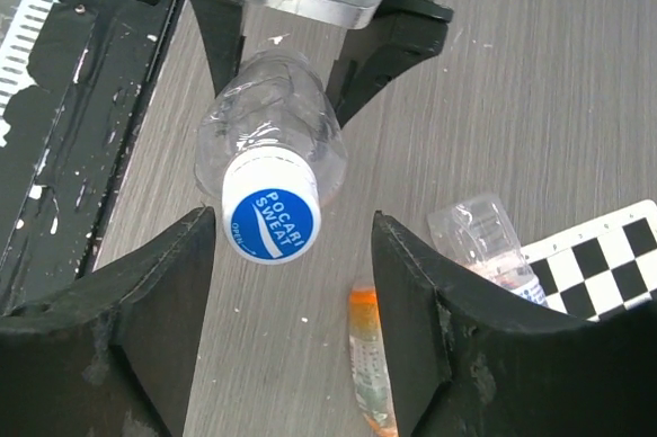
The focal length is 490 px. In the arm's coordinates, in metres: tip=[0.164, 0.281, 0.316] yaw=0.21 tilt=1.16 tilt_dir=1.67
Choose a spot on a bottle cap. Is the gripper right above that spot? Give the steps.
Bottle cap: at (268, 189)
Going straight down, the gripper lands at: (290, 223)
Offset right in the image ≈ -0.010 m
Offset up in the image ≈ 0.008 m
Image right, in the arm's axes = (cos(yaw), sin(yaw)) = (cos(0.21), sin(0.21)) = (0.978, 0.208)
Image up, in the arm's axes = (-sin(yaw), cos(yaw)) = (-0.208, 0.978)
Move = offset right × image right + offset up × image up = -0.010 × (0.978, 0.208) + 0.008 × (-0.208, 0.978) = (-0.011, 0.006) m
Target = tip + move = (0.164, 0.281) + (-0.011, 0.006) = (0.153, 0.287) m
Length of the move = √((-0.011)² + 0.006²) = 0.013 m
Lined up (within 0.02 m)? 0.013 < 0.02, so yes
